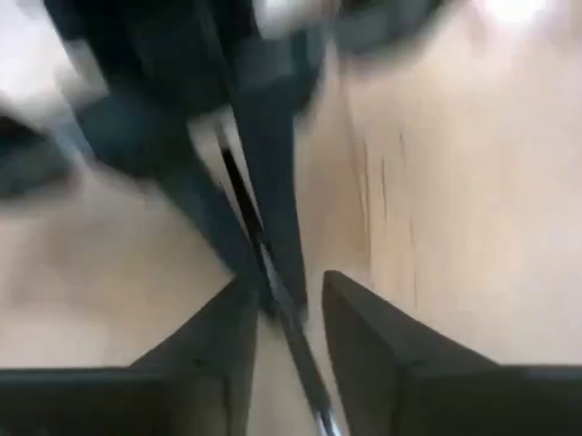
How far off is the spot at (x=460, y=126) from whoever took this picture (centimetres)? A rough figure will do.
approx. 18 cm
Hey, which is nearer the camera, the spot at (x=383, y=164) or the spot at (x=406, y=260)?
the spot at (x=406, y=260)
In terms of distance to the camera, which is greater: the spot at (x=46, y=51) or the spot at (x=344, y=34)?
the spot at (x=46, y=51)
